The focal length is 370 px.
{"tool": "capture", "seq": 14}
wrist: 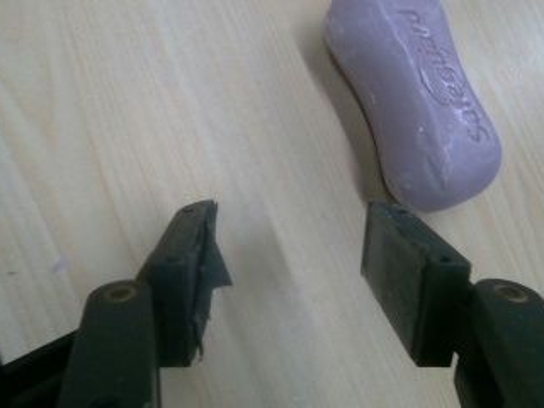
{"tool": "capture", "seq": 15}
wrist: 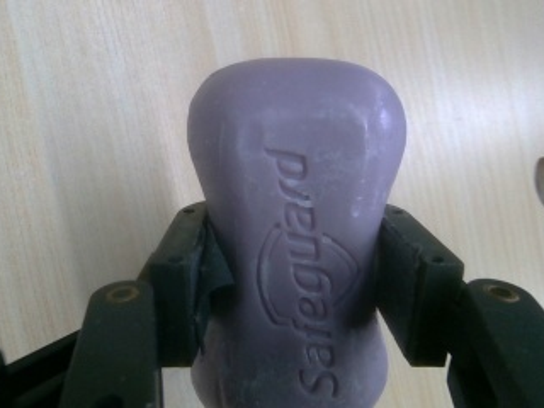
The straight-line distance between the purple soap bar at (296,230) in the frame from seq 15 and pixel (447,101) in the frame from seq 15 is ten inches.
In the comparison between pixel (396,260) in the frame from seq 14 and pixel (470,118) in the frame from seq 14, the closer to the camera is pixel (396,260) in the frame from seq 14.
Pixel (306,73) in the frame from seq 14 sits six inches from the camera.
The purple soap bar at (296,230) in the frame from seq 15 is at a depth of three inches.
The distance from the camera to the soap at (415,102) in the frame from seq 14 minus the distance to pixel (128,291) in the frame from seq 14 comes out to three inches.
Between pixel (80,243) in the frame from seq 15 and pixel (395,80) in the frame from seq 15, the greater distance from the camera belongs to pixel (395,80) in the frame from seq 15.
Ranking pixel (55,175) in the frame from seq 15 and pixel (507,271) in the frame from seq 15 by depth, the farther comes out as pixel (507,271) in the frame from seq 15.
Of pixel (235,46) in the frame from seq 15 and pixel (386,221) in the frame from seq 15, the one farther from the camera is pixel (235,46) in the frame from seq 15.
